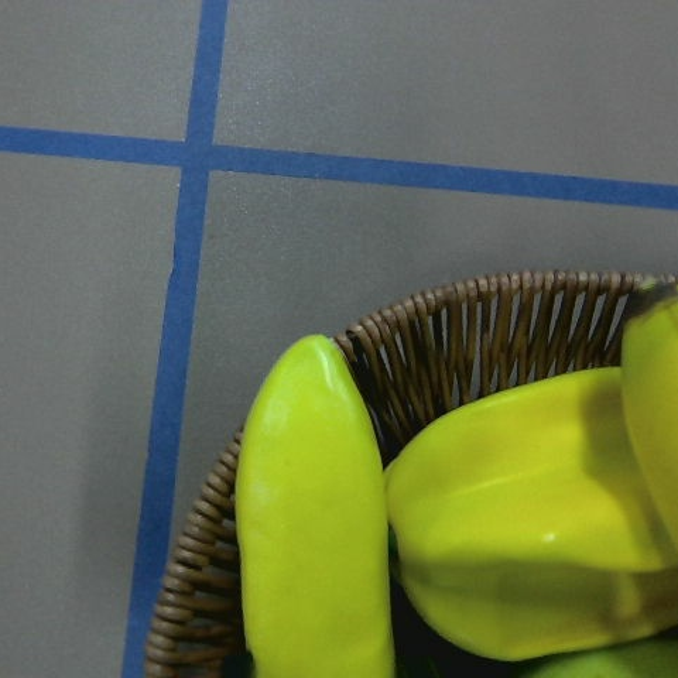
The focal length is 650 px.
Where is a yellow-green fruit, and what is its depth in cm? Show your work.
Location: (312, 528)
Edges: (236, 513), (385, 504)
Size in pixels = √((385 − 236)² + (513 − 504)²) = 149 px
Actual size ≈ 3.3 cm
Depth = focal length × actual size ÷ size in pixels = 650 × 3.3 ÷ 149 = 14.4 cm
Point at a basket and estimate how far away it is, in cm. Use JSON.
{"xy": [465, 339], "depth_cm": 19.5}
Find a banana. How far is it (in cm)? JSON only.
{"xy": [673, 335], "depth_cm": 12.5}
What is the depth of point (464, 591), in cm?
14.4
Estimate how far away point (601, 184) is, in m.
0.24
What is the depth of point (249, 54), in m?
0.25
